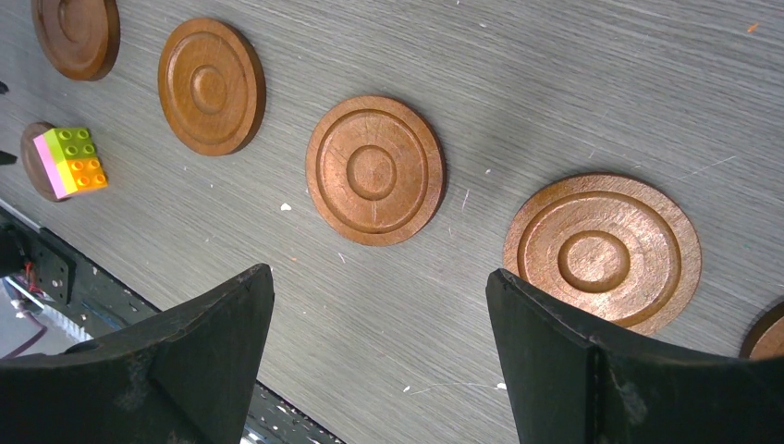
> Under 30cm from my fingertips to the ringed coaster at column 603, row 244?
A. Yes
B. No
A.
